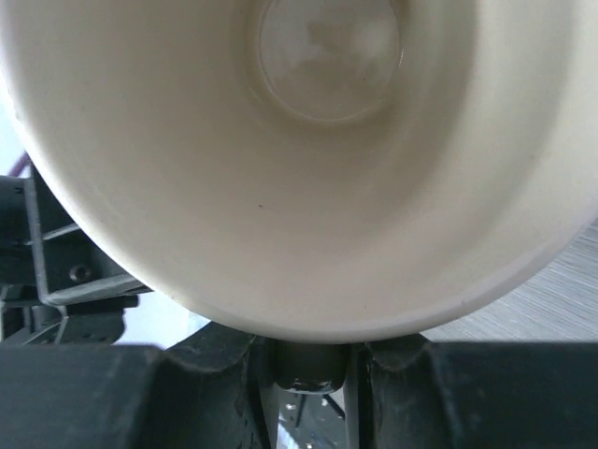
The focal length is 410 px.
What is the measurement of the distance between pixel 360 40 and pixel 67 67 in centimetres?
11.1

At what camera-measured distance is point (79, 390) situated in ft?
0.105

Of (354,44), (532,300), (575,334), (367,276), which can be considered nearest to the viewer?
(367,276)

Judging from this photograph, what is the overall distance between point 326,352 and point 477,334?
0.240m

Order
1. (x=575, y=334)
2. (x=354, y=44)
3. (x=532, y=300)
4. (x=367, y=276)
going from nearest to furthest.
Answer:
(x=367, y=276), (x=354, y=44), (x=575, y=334), (x=532, y=300)

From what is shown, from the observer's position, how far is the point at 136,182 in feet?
0.285

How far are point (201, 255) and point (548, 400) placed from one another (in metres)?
0.069

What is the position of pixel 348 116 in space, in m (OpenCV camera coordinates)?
(0.019, -0.041, 0.154)

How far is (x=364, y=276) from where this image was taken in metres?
0.088

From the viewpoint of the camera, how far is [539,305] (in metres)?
0.262

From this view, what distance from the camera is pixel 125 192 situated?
0.083m

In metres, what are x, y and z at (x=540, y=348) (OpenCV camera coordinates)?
(0.020, 0.010, 0.033)

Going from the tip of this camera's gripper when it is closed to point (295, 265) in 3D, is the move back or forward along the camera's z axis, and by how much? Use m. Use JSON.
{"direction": "back", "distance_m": 0.057}

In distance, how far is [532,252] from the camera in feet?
0.246

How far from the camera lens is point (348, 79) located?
0.518ft

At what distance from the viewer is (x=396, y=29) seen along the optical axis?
0.156 metres

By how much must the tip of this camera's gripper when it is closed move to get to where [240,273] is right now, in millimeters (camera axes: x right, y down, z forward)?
(-17, -9, -62)

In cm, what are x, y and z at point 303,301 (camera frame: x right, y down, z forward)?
(0.1, 1.6, 8.5)

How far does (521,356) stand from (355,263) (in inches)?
2.36

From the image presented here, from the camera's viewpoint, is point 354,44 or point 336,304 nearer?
point 336,304

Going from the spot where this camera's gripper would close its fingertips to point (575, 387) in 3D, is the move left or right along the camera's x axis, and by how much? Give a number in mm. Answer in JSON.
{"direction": "right", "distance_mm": 17}

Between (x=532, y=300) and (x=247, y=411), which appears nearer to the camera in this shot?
(x=247, y=411)

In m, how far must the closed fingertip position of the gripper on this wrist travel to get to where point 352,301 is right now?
0.066

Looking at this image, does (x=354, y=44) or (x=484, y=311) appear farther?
(x=484, y=311)

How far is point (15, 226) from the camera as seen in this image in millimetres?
214

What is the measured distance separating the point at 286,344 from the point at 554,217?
7.1 centimetres

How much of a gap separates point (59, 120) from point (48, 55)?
1.2cm
